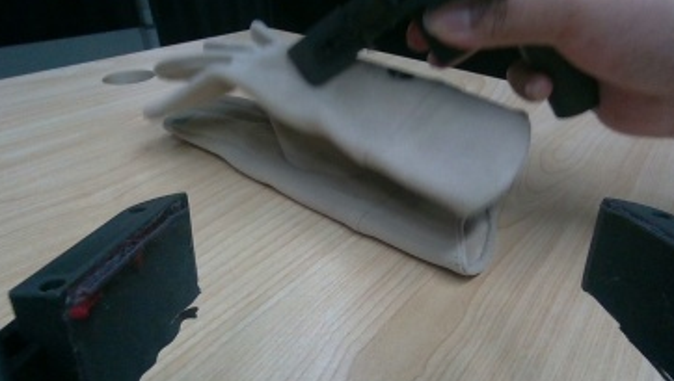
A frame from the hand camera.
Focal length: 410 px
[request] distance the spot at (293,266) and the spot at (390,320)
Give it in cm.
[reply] about 5cm
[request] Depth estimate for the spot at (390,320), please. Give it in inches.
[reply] about 6in
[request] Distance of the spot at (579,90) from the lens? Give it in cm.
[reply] about 18cm
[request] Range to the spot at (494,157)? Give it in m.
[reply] about 0.18m
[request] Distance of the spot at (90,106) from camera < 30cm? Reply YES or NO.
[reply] NO
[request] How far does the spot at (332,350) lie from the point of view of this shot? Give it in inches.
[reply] about 6in
